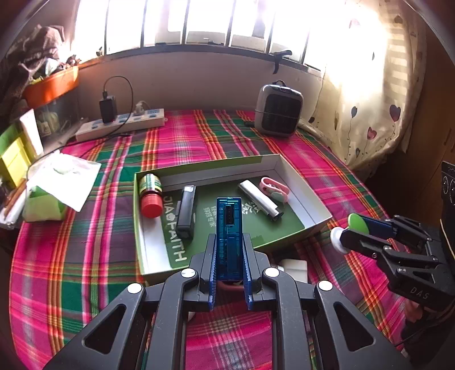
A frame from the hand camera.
Consider the blue adapter located at <229, 236>. Is the box located at <301, 182> to its right or its left in the image? right
For the box located at <301, 182> to reach the blue adapter located at <229, 236>, which depth direction relative to the camera is needed: farther or closer? closer
Depth relative to the camera, the pink clip located at <274, 189> vs the blue adapter located at <229, 236>: closer or farther? farther
Using the wrist camera's axes, express the position of the red cap located at <151, 196> relative to the silver lighter located at <260, 201> as left/right, up/down and forward/back distances. No need to be exact. left: 14 cm, up: 1 cm, back: 5 cm
Someone wants to drag the pink clip located at <274, 189> to the red cap located at <151, 196>. Do they drag it right or left in the picture? left
The pink clip located at <274, 189> is the target. Does the white plug located at <294, 267> need to go farther from the camera or closer to it to reach it? Answer with one word. farther
From the camera's view, to reach the white plug located at <294, 267>, which way must the red cap located at <151, 196> travel horizontally? right
